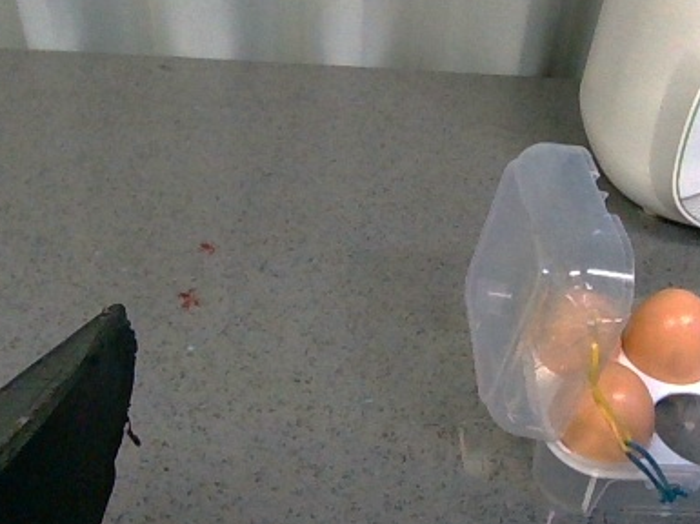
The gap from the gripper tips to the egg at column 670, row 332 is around 268 mm.
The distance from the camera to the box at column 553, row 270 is 257 mm.
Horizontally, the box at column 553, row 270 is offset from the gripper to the right.
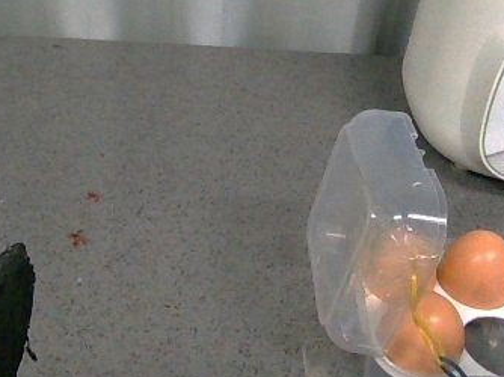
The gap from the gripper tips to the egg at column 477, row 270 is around 267 mm.
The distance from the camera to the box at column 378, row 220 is 256 mm.
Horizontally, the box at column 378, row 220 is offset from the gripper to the right.
